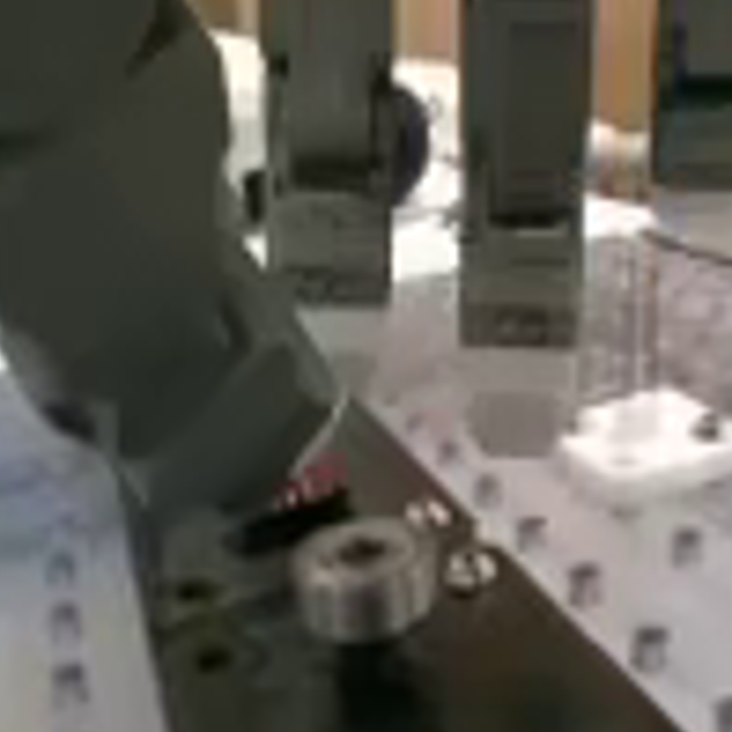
depth of the point at (x=713, y=536):
20 cm
Euclidean the point at (x=669, y=528)–the point at (x=639, y=25):
289 cm
the point at (x=336, y=654) camera distance:
18 cm
camera distance the point at (x=669, y=528) minus the point at (x=513, y=188):
6 cm
distance the point at (x=713, y=536) to the point at (x=336, y=654):
8 cm
